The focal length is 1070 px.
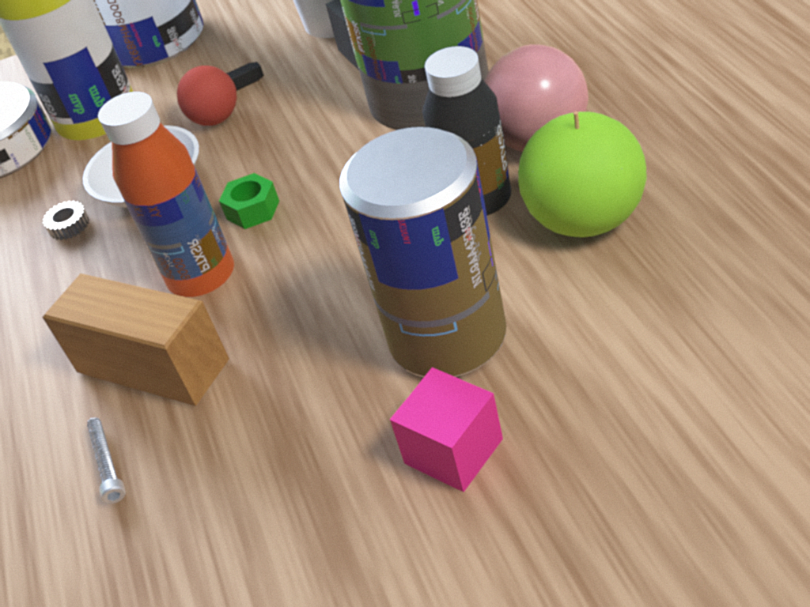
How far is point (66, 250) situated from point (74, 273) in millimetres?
27

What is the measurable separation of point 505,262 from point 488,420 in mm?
137

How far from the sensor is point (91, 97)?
0.778 m

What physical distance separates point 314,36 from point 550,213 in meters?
0.333

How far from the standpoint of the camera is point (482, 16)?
2.668 ft

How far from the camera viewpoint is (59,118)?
791mm

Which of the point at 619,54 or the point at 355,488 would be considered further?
the point at 619,54

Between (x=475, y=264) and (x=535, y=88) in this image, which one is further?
(x=535, y=88)

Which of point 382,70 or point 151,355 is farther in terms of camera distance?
point 382,70

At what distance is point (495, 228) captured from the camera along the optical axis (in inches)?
25.31

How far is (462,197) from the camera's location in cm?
48.9

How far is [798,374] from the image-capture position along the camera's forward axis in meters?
0.526

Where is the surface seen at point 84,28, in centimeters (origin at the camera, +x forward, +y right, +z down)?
(75.1, -22.6, -19.4)

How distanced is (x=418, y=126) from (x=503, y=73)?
0.305 ft

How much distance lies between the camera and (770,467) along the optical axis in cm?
49.2

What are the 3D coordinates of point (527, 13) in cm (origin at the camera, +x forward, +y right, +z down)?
(80.4, 9.2, -21.9)

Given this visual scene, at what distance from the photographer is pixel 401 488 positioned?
0.524 metres
